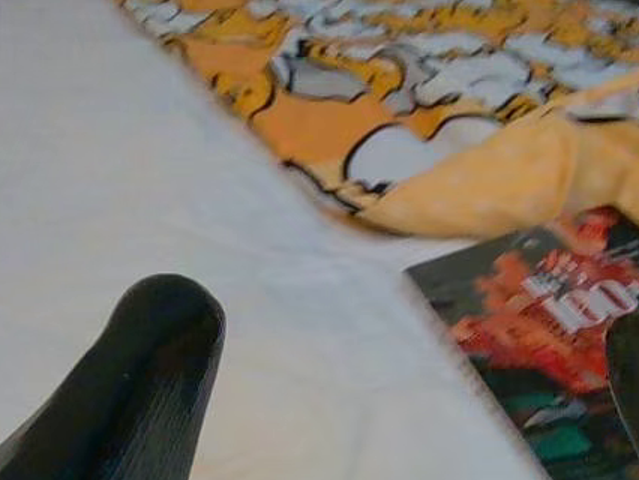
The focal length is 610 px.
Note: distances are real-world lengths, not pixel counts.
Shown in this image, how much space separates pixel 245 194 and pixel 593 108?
0.240m

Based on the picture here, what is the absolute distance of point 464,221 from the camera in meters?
0.354

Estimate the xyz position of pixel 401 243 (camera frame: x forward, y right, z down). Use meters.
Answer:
(0.363, 0.049, 0.003)

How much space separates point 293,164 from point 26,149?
0.204m

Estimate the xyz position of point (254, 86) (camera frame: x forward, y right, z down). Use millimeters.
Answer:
(556, -57, -135)

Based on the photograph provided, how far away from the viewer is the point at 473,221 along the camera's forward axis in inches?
13.86

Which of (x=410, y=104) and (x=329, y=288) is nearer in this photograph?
(x=329, y=288)

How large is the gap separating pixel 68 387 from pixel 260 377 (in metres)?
0.207

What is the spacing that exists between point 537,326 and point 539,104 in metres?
0.339

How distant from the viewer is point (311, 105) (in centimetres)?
52.7

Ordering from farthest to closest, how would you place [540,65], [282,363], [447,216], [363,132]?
[540,65] > [363,132] > [447,216] > [282,363]

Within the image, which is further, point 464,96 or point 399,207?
point 464,96

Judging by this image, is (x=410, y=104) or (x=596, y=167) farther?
(x=410, y=104)

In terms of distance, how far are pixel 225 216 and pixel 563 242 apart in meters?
0.206

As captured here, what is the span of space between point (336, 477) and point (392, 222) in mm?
178

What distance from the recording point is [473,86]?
58.7 cm

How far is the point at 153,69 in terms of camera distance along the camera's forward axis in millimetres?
649

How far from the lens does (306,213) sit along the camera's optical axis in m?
0.401

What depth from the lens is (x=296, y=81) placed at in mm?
567

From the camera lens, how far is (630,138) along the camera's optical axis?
37.4 centimetres

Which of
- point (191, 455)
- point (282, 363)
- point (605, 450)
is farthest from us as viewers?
point (282, 363)

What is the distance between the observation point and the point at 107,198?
418 millimetres

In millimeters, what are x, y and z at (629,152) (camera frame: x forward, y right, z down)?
(368, 192, -54)
